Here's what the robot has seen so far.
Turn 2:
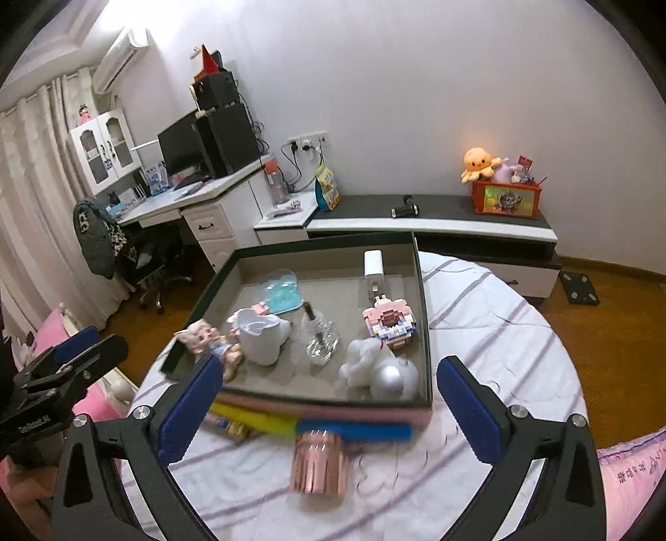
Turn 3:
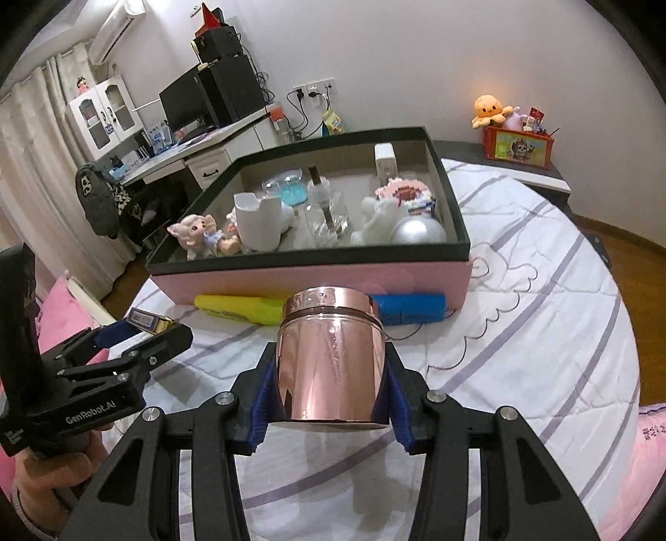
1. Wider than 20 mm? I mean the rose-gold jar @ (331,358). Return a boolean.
True
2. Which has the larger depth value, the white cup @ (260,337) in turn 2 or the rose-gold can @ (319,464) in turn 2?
The white cup
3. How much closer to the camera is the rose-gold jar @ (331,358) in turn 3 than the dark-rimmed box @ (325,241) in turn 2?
278 mm
